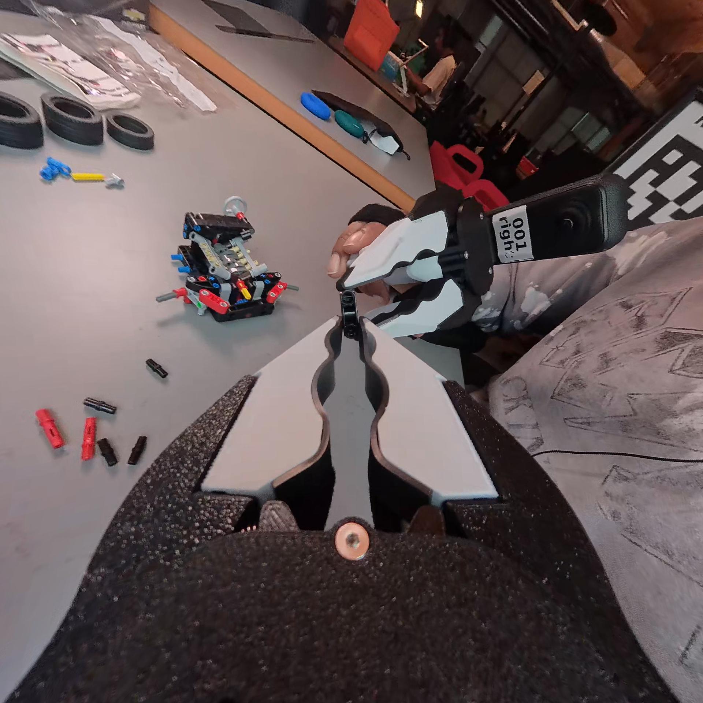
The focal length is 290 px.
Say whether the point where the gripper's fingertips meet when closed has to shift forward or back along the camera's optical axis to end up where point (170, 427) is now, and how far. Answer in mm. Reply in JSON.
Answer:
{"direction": "forward", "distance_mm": 39}

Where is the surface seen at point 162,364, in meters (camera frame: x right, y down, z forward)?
(-0.136, 0.010, 0.212)

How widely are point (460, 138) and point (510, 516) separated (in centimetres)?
501.7

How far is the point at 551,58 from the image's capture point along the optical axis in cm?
417.0

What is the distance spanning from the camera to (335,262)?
8.73 inches

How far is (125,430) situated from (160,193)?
0.26m

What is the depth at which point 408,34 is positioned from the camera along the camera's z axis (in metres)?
3.86

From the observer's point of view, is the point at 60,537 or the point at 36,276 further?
the point at 36,276

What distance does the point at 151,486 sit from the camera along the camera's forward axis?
0.210 ft

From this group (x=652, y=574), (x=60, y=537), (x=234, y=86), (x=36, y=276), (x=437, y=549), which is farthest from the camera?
(x=234, y=86)

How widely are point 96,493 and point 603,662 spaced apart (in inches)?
8.21

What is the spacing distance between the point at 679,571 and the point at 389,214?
11.36 inches

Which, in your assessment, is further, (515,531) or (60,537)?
(60,537)

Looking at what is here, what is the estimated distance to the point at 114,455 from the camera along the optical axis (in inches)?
6.57

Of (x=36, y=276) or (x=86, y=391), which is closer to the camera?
(x=86, y=391)

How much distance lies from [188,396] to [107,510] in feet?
0.25

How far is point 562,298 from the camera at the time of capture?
0.36 meters

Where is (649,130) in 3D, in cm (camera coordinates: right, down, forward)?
(58.4, -43.4, 57.8)

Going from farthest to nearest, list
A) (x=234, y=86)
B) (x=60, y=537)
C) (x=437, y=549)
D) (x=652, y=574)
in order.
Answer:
(x=234, y=86) → (x=652, y=574) → (x=60, y=537) → (x=437, y=549)

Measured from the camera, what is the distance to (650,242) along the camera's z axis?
0.29m

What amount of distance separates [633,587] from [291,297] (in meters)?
0.34

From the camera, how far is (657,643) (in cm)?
16.3

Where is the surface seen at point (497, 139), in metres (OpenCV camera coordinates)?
(2.026, -2.942, 4.096)

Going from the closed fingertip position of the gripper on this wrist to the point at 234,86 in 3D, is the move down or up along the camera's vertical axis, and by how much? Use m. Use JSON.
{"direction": "up", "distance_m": 0.485}

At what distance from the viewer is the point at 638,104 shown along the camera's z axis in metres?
4.16

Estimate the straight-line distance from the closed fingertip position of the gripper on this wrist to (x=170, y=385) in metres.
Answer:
0.14

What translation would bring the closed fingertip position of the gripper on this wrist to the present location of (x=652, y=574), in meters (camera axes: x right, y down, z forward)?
(0.176, 0.145, 0.020)
